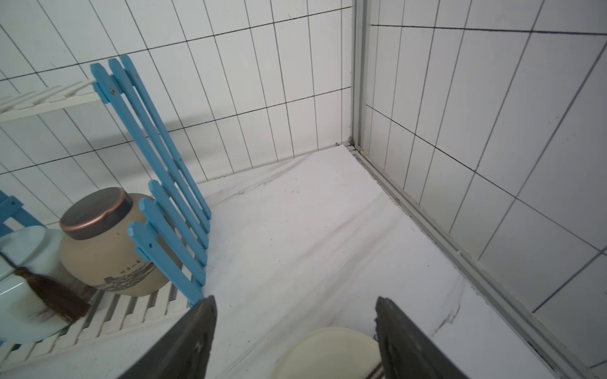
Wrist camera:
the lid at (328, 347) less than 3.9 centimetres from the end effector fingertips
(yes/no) No.
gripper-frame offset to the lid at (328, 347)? Right 2.4 centimetres / down 8.3 centimetres / forward 3.1 centimetres.
